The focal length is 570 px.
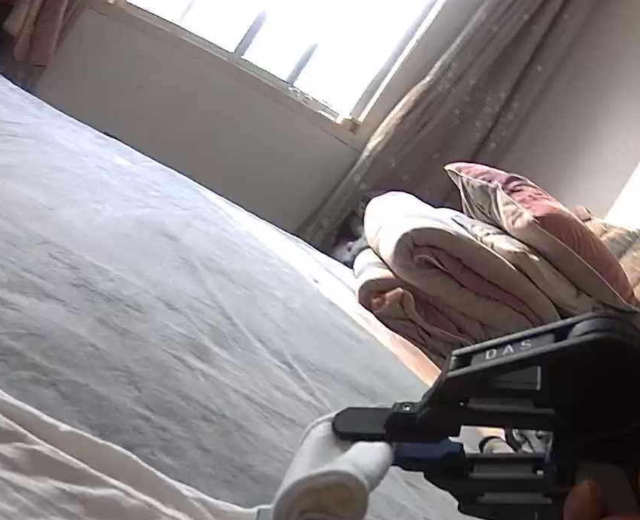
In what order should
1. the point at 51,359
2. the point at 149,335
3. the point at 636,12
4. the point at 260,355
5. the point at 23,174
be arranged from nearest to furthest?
the point at 51,359, the point at 149,335, the point at 260,355, the point at 23,174, the point at 636,12

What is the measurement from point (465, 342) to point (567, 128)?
5.216ft

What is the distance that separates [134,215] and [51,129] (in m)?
0.51

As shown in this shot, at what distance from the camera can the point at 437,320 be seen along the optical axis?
1.26m

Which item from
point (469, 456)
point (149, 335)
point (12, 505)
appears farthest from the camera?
point (149, 335)

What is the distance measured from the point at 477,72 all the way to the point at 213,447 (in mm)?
2642

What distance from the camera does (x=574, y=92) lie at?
2.48m

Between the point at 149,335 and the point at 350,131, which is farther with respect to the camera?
the point at 350,131

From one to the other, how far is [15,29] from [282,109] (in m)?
1.32

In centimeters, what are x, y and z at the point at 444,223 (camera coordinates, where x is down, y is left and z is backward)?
(-9.4, -29.5, -133.3)

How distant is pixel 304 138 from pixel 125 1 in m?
1.15

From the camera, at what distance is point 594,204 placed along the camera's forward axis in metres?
1.93

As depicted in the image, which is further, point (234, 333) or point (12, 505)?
point (234, 333)

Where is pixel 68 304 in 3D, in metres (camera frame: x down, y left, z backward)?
(0.030, 0.204, -0.430)

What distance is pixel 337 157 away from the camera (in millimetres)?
2758

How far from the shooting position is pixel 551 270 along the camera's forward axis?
1295mm

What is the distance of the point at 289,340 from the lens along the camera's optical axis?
69.3 centimetres

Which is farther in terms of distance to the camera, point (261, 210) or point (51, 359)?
point (261, 210)

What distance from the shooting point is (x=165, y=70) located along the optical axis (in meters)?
2.56

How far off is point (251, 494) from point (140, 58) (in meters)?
2.60

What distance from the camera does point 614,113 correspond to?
2.09 m

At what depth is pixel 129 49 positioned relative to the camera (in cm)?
250.2

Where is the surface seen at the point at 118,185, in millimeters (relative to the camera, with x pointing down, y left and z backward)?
(-149, 366, -997)
